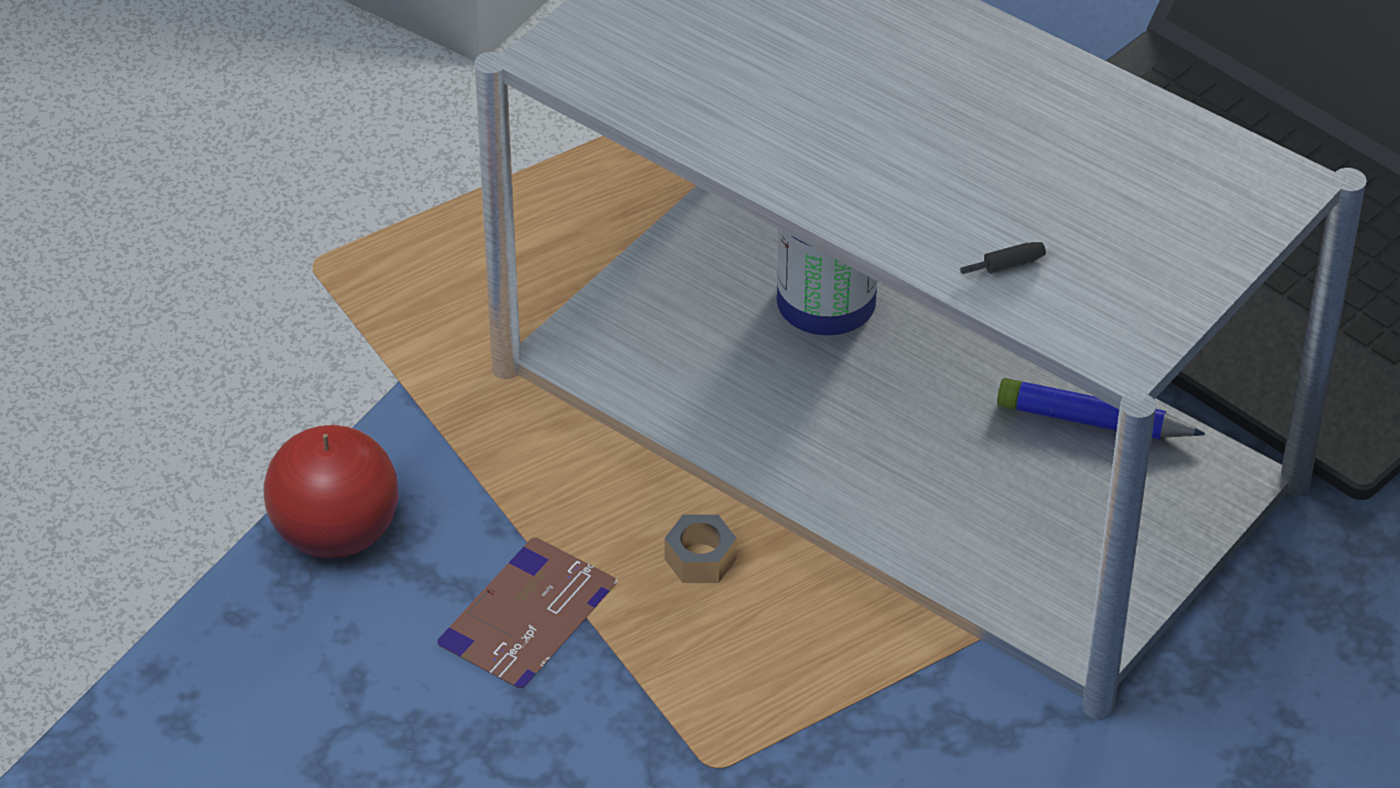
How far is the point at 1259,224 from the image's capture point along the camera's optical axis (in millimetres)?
1749

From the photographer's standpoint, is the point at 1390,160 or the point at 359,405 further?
the point at 359,405

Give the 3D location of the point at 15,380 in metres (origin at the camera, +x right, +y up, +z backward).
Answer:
(-0.557, 0.011, -2.997)

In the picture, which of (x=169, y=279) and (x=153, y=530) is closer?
(x=153, y=530)

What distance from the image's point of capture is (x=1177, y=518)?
1.902 meters

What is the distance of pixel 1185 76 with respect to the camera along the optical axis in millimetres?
2132

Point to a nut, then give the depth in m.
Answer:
[703, 535], 1.896 m

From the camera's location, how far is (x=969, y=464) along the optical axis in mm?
1927

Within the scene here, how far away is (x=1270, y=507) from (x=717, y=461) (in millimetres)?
289

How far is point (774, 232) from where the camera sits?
6.712 ft

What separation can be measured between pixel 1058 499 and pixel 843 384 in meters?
0.137

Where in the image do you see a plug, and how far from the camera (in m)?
(1008, 258), 1.720 m

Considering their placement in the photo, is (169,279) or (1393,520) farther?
(169,279)

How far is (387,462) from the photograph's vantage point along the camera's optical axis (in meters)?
1.876

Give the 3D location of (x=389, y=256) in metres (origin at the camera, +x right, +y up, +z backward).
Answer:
(-0.173, 0.076, -2.045)

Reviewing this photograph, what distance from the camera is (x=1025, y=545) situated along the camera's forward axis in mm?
1889

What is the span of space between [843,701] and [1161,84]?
48.6 cm

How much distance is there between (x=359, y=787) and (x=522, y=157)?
1442 mm

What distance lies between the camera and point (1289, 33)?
210.9 cm
